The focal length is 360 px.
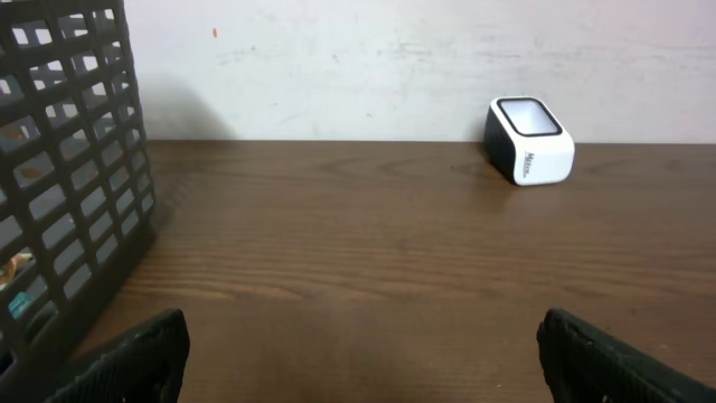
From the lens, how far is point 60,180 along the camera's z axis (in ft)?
0.801

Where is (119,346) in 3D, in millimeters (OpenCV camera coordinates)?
(-49, 29, 73)

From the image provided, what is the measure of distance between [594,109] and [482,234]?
36.1cm

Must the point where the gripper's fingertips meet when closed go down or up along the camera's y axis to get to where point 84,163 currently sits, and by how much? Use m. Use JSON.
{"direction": "up", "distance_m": 0.063}

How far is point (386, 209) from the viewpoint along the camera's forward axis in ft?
1.433

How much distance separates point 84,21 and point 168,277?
8.41 inches

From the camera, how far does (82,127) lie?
0.261 meters

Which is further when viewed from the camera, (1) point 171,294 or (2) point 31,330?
(1) point 171,294

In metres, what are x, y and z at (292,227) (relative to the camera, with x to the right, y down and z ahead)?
(-0.075, 0.028, 0.403)

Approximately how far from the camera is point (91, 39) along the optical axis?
10.40 inches

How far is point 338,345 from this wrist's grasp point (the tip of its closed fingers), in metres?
0.200

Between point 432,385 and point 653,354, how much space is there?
0.585 ft

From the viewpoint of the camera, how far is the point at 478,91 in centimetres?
56.4

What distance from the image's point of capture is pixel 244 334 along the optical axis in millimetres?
285

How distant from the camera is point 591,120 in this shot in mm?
598

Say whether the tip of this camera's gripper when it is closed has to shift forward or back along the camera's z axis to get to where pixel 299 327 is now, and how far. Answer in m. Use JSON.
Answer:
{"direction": "forward", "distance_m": 0.197}

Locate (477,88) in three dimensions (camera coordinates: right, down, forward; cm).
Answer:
(18.1, -17.6, 56.2)

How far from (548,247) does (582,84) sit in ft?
1.077

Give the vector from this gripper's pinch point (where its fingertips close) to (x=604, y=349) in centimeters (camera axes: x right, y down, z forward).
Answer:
(4.8, -0.5, -2.5)

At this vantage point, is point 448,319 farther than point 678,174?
No

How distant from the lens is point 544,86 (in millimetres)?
563

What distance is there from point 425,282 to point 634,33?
50.0 cm

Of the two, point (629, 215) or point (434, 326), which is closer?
point (434, 326)

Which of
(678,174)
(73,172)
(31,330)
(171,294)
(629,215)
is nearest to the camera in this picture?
(31,330)

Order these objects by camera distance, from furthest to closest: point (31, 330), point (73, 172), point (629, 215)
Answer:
point (629, 215) → point (73, 172) → point (31, 330)

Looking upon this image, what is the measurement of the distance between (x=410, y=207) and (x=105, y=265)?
311mm

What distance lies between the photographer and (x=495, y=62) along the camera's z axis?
0.540m
